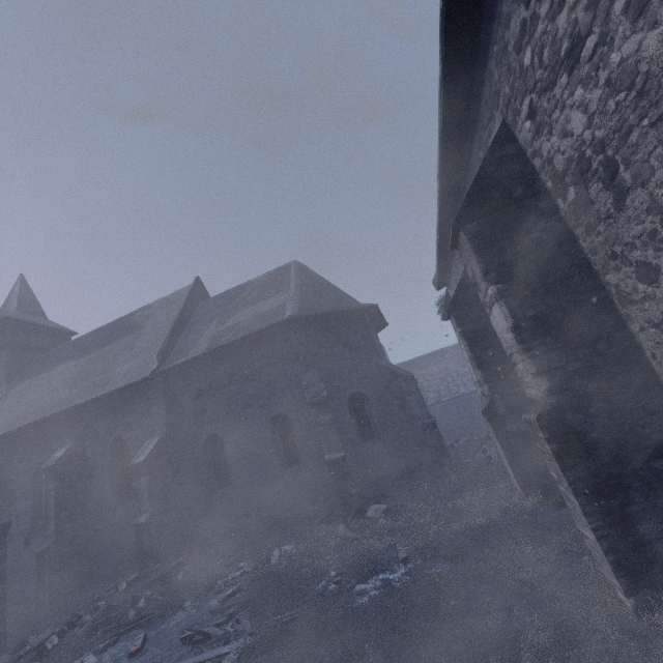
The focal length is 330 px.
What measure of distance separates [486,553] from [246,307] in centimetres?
1282

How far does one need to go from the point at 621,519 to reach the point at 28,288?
3285 centimetres

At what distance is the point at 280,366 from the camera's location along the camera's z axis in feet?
41.1

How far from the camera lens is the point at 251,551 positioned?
9.88 m

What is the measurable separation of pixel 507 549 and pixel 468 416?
3244 centimetres

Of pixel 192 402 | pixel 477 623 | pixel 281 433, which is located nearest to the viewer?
pixel 477 623

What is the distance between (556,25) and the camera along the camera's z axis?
2979 mm

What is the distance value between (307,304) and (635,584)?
11846 millimetres

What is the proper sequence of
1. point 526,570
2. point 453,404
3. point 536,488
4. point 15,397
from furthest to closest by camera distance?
point 453,404 > point 15,397 > point 536,488 > point 526,570

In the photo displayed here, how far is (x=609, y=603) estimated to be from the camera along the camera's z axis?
3410 mm

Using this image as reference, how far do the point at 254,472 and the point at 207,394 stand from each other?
3583 mm

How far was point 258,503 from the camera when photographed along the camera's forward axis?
38.3 feet

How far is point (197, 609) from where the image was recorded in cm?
764

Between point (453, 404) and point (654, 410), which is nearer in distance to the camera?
point (654, 410)

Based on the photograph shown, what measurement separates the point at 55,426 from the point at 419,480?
50.9 feet

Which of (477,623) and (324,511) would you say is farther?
(324,511)

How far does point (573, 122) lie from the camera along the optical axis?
127 inches

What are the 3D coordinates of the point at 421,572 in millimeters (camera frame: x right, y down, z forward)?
(1485, 3990, 5492)

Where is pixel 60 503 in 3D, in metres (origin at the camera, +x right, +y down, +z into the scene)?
(-10.20, 6.49, 12.48)

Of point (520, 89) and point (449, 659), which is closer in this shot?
point (449, 659)

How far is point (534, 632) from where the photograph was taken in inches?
135

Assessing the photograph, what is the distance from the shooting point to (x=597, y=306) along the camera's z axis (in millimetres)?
3705

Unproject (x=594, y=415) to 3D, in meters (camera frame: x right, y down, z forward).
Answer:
(2.79, 0.90, 3.52)
